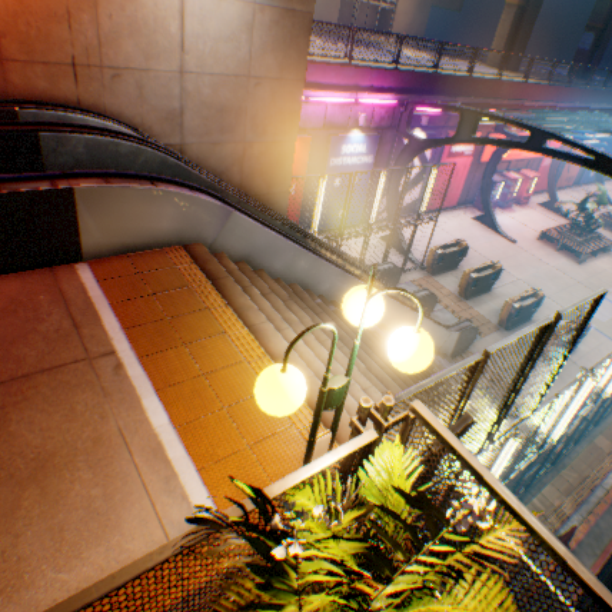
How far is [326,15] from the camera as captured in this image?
36.0 m

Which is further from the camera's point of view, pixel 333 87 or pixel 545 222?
pixel 545 222

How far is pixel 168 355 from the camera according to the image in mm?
5066

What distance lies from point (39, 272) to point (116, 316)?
4.12ft

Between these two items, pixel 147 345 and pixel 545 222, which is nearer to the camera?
pixel 147 345

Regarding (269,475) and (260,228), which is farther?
(260,228)

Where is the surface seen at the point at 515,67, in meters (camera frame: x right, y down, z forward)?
(17.41, -19.82, 34.66)

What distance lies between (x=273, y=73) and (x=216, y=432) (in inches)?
356

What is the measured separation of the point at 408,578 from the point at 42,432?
3.29 meters

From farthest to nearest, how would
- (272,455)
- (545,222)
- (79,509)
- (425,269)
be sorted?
(545,222) > (425,269) > (272,455) > (79,509)

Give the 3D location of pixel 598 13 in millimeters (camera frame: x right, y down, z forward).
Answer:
(27546, -27621, 37937)

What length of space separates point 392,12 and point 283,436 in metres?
45.5

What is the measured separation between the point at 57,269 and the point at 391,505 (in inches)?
197

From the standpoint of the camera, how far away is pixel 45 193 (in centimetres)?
545

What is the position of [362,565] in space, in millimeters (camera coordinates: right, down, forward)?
(315, 1353, 2497)

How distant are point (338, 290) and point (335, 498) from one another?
23.3ft

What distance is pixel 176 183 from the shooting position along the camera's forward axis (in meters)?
6.51

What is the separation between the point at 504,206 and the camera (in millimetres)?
26366

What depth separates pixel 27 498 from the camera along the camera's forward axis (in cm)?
379

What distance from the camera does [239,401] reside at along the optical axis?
4.70 metres

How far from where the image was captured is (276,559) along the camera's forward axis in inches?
83.4

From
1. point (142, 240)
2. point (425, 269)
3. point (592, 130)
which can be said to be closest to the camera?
point (142, 240)

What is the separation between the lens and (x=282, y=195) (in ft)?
42.0
